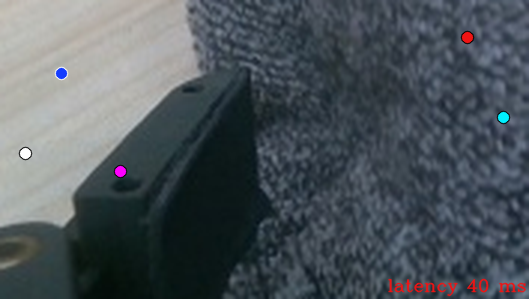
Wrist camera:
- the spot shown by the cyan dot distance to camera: 7 cm
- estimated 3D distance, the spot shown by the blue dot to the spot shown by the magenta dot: 10 cm
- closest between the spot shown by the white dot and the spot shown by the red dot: the spot shown by the red dot
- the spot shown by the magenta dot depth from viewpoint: 7 cm
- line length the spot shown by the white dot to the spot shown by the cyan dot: 12 cm
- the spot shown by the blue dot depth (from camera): 16 cm
